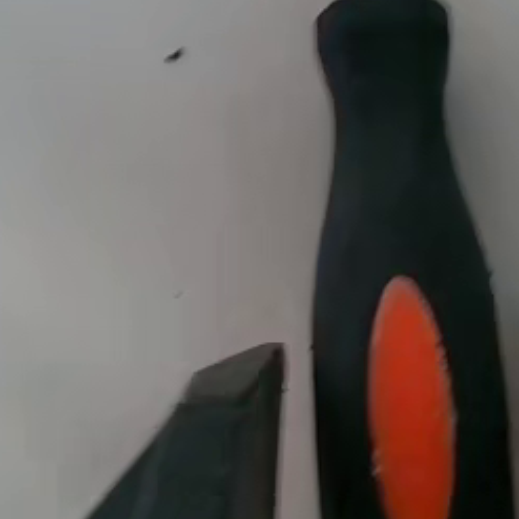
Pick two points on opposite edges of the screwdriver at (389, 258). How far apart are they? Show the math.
Physical span: about 2.0 cm
Edge pixels: (318, 264), (482, 252)
Span in the image = sqrt((482 - 318)^2 + (264 - 252)^2) = 164 px
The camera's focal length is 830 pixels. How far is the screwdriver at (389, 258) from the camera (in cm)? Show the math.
Depth = focal length * physical span / span in the image = 830 * 2.0 / 164 = 10.1 cm
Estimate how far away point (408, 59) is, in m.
0.10
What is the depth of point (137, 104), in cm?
12.3
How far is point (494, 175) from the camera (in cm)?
11.5
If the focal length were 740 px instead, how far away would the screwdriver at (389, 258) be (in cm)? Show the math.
Depth = focal length * physical span / span in the image = 740 * 2.0 / 164 = 9.0 cm
